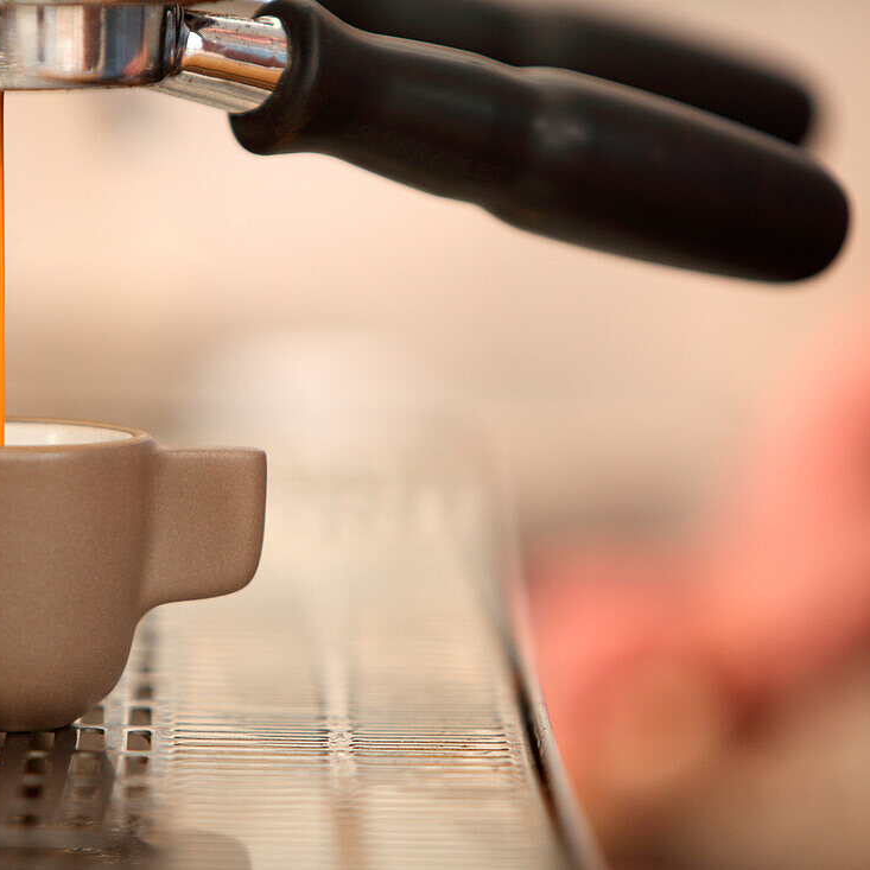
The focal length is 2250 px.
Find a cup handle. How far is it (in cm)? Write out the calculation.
Pixel: (203, 522)
Opposite edges: (178, 599), (228, 450)
Apparent size = sqrt((228 - 178)**2 + (599 - 450)**2) = 157 px
Actual size ~ 3.2 cm
Depth = focal length * actual size / apparent size = 2250 * 3.2 / 157 = 45.9 cm
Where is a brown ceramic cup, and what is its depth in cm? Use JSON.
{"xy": [23, 560], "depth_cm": 41.9}
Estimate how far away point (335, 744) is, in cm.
43.7
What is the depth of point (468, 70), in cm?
40.7
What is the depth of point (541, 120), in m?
0.410
